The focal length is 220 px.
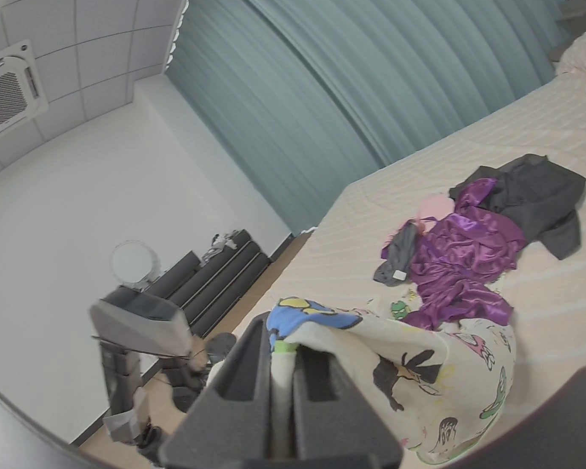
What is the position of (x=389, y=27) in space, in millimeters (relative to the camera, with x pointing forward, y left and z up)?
(975, -656, 1277)

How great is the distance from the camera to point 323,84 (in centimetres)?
147.7

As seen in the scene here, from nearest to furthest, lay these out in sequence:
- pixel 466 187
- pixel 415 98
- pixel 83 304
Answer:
pixel 466 187 < pixel 415 98 < pixel 83 304

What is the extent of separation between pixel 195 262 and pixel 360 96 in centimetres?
214.3

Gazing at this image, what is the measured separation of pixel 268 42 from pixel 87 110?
7.776 ft

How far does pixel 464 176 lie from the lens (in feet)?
2.17

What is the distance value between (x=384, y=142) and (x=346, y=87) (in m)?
0.50

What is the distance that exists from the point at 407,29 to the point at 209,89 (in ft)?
6.86

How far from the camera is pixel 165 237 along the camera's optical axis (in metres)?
2.35

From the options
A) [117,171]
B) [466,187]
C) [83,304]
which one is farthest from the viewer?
[117,171]

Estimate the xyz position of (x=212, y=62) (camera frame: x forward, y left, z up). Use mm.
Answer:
(1788, 826, 1785)

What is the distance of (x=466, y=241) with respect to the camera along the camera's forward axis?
0.39m

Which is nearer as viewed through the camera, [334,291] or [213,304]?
[334,291]

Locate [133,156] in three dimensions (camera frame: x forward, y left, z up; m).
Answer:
(2.228, 1.997, 0.929)

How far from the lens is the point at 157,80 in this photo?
214.9 cm

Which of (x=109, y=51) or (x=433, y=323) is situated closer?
(x=433, y=323)

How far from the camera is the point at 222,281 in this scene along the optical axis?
2.31m

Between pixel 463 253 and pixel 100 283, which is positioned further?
pixel 100 283

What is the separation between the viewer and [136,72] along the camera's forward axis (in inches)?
72.94

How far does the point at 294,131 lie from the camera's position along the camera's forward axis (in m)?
1.93

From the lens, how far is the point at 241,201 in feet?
8.57

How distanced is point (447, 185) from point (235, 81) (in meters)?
2.09

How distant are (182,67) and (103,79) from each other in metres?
0.98
